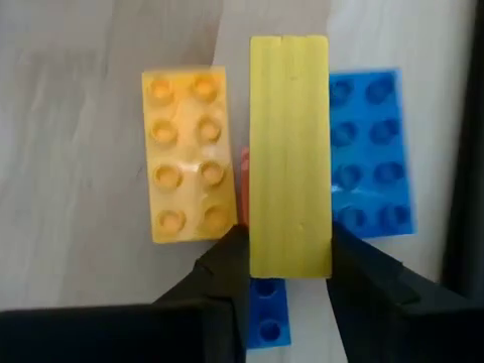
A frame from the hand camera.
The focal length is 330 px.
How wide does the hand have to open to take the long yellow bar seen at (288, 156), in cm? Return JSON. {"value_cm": 2.3}
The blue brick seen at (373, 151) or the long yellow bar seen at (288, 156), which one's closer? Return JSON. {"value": "long yellow bar"}
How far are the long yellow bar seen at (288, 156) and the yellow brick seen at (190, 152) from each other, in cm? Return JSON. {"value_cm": 4.1}
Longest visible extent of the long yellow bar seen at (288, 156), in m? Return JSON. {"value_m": 0.070}
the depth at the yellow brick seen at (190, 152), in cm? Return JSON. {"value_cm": 11.8}
